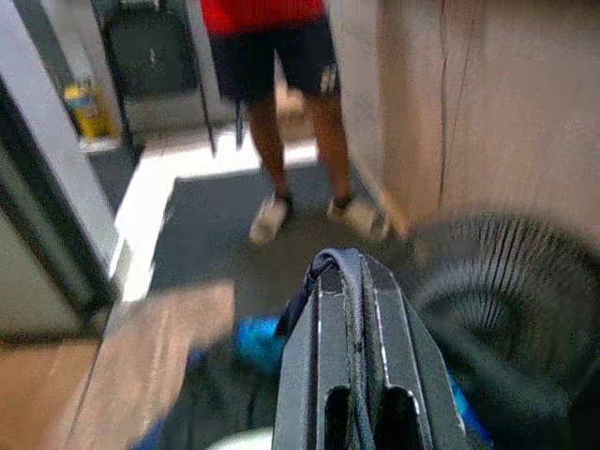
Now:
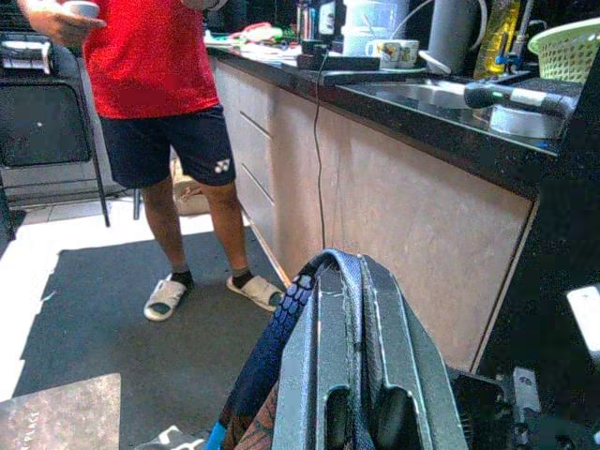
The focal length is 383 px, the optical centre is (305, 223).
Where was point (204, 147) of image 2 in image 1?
[310, 59]
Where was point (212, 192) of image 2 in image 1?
[317, 107]
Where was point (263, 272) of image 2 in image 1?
[366, 200]
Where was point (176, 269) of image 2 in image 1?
[279, 192]
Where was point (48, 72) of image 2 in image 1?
[158, 5]
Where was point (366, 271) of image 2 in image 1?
on the gripper
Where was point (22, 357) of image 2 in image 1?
[151, 267]
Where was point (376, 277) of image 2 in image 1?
on the gripper
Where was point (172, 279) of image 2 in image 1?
[275, 205]
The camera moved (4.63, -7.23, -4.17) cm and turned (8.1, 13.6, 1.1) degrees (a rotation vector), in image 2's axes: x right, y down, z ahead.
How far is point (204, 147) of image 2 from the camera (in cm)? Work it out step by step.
Same point in image 1: (310, 59)
Lens distortion: small
Without the rotation = (310, 59) rotated by (-8.1, -13.6, -1.1) degrees = (217, 117)
Shift in y = 117 - 147 = -30 px
Pixels from centre = 117 - 223 = -106 px
Depth = (focal length × move down - pixels from centre × move ahead) / shift = (383 × (-7.23) - (-106) × (-4.17)) / (-30) = (-2769.09 - 442.02) / (-30) = -3211.11 / (-30) = 107.0 cm
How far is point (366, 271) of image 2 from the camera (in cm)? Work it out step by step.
Same point in image 1: it moves with the camera, so can't triangulate
Depth ≈ 9.2 cm
